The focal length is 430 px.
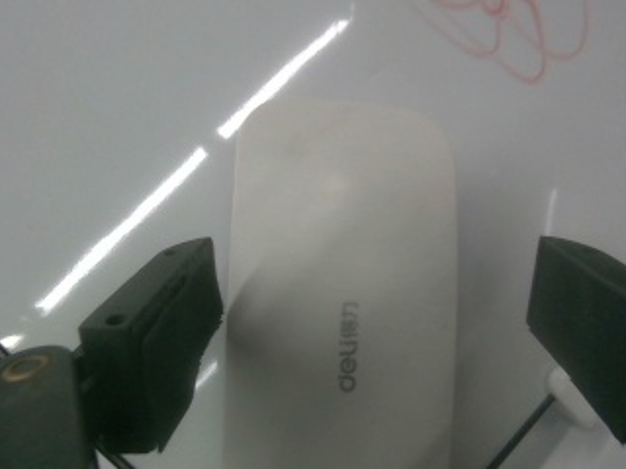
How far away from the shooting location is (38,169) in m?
0.124

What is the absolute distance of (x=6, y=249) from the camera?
0.122m

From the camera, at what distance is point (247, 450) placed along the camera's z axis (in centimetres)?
11.4

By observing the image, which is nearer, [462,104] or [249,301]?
[249,301]

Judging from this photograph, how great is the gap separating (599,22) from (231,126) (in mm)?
142

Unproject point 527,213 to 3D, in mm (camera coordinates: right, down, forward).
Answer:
(76, -7, 146)

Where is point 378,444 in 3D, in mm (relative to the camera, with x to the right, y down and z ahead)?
(18, 57, 115)

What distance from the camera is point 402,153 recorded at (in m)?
0.127

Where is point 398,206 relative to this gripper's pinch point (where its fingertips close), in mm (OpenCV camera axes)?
(10, -16, 11)

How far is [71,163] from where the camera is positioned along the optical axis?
0.412 feet

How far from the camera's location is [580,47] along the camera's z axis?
0.152 metres

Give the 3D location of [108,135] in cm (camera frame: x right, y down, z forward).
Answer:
(-6.0, -2.9, 12.7)

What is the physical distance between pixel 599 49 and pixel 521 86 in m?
0.038

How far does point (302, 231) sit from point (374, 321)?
0.106 ft

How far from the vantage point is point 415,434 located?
11.6 cm

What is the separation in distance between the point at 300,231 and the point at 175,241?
0.039 m

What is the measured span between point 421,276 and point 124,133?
0.097 meters

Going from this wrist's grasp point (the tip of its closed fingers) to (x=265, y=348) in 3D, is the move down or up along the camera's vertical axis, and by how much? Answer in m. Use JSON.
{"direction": "down", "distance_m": 0.023}

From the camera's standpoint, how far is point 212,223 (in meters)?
0.129

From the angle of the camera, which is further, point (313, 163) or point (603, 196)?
point (603, 196)

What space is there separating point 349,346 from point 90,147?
94mm

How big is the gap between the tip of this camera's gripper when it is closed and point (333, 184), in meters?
0.025

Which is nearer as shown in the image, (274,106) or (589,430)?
(274,106)

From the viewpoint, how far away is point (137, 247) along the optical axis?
127mm

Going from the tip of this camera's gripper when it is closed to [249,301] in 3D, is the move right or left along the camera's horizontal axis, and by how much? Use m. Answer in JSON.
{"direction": "left", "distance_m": 0.032}
